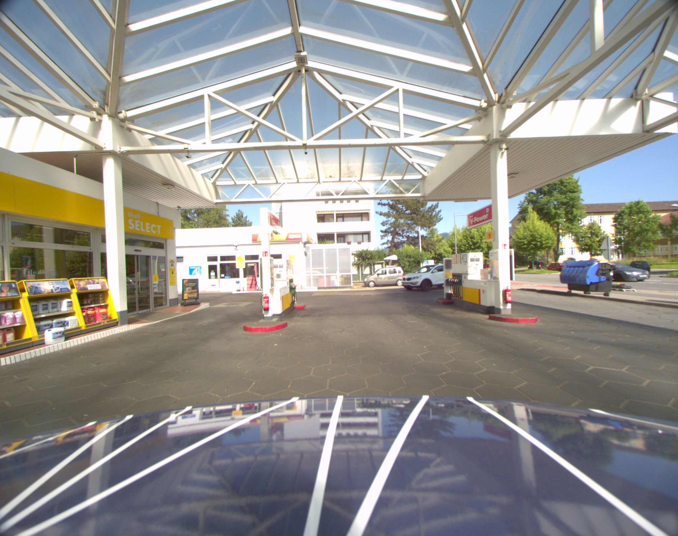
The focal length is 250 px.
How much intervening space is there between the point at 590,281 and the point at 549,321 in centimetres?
509

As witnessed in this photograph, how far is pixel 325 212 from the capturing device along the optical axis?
31.5 metres

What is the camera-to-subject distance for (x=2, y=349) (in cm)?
486

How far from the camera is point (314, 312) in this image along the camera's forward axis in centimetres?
993

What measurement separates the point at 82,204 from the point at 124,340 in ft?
12.7

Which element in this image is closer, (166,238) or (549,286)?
(166,238)

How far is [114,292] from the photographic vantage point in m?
7.04

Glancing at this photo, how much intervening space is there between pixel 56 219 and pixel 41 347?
10.2 ft

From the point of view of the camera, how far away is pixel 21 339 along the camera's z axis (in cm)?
515

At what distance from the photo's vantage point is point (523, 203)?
5715cm

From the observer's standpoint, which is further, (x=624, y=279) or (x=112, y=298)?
(x=624, y=279)

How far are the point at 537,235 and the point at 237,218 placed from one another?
66892 mm

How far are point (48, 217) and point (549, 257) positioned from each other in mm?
77257

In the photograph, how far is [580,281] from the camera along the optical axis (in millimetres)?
10326

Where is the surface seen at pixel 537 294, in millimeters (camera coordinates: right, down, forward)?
(10058, 1349, 12702)

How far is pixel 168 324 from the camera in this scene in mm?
8525

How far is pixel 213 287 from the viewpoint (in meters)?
19.4

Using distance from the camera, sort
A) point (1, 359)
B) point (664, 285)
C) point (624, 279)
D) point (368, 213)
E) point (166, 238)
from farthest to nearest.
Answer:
point (368, 213) > point (624, 279) > point (664, 285) > point (166, 238) > point (1, 359)

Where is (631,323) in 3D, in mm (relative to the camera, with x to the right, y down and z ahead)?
(7585, 1426, 6466)

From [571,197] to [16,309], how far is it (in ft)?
239

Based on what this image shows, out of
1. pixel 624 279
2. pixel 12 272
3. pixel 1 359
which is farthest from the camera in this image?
pixel 624 279

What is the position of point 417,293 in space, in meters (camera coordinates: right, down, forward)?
(4.77, 1.57, 15.33)
